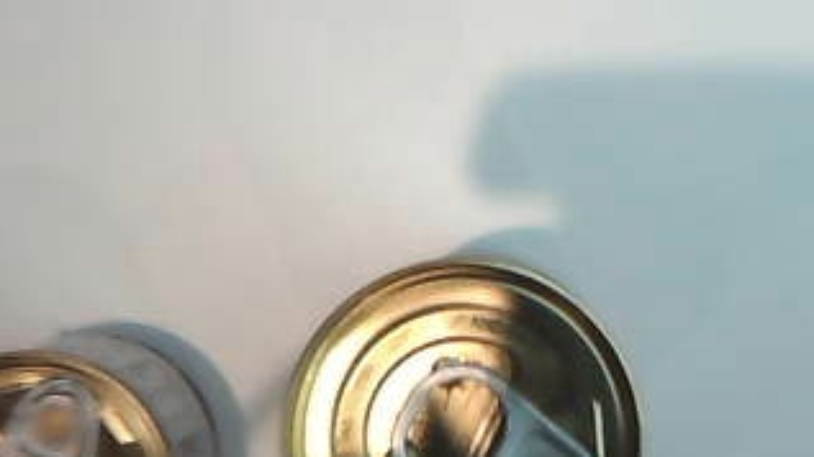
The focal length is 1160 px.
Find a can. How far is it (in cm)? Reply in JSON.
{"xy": [463, 406], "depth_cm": 17.0}
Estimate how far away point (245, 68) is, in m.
0.243
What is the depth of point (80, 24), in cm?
24.5
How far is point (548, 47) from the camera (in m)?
0.239
